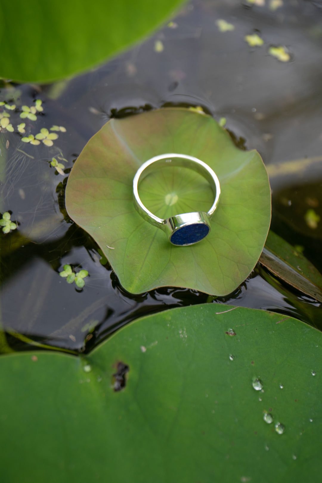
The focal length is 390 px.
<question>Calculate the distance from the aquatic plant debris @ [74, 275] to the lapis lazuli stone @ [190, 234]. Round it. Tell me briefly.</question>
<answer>approx 3 centimetres</answer>
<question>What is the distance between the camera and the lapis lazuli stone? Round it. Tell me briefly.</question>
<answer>Somewhere near 9 centimetres.</answer>
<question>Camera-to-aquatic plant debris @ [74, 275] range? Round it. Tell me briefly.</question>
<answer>Depth: 10 centimetres.</answer>
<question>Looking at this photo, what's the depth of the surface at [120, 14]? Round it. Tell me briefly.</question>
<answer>It's about 6 centimetres away.</answer>
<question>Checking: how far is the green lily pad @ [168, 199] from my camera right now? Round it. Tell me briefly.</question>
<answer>Approximately 10 centimetres.</answer>
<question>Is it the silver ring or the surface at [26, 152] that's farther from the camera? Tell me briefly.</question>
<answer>The surface at [26, 152].</answer>
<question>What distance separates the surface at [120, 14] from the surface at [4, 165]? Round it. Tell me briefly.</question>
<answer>approx 6 centimetres</answer>
